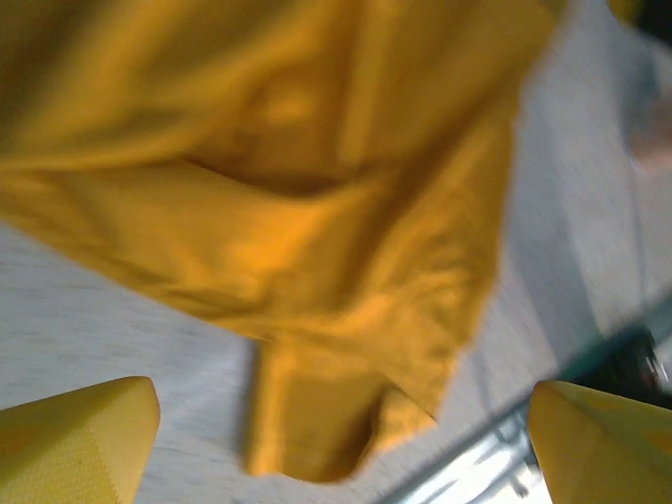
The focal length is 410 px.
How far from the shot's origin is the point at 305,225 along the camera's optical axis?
9.30 inches

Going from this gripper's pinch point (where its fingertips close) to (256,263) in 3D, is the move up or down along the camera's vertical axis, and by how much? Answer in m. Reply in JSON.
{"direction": "up", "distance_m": 0.028}

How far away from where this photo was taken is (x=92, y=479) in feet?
0.236

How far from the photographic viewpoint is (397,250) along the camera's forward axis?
0.892 ft

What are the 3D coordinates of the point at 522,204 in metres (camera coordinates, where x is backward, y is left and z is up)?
(-0.338, -0.155, 0.039)

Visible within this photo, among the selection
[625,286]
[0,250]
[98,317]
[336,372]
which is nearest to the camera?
[0,250]

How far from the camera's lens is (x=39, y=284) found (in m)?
0.188

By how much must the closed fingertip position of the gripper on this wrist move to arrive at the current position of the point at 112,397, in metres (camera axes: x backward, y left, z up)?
(0.014, 0.045, 0.006)

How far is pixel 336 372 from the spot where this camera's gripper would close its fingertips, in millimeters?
179

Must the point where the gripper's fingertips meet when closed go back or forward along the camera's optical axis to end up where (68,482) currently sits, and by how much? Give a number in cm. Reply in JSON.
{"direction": "back", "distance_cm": 2.7}

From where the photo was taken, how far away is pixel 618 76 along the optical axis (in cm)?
38.7

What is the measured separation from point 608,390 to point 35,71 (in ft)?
1.656

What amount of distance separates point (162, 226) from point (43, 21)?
9.9cm

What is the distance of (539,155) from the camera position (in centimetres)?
34.2

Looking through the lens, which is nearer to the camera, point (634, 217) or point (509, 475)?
point (509, 475)

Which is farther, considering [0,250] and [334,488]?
[334,488]

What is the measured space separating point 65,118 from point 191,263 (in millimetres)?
85

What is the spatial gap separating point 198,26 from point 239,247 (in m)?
0.113

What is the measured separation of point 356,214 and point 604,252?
11.62 inches

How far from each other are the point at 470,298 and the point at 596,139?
210mm

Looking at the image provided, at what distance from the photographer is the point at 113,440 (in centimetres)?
7.8

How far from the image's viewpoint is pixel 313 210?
0.237 m

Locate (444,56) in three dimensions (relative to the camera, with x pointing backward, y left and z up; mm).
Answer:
(-244, -65, 117)

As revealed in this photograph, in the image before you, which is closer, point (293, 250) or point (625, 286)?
point (293, 250)

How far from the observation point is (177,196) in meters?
0.201

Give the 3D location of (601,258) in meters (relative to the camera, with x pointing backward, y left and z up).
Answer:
(-0.402, -0.263, -0.007)

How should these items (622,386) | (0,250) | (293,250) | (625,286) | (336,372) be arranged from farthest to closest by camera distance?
(625,286)
(622,386)
(336,372)
(293,250)
(0,250)
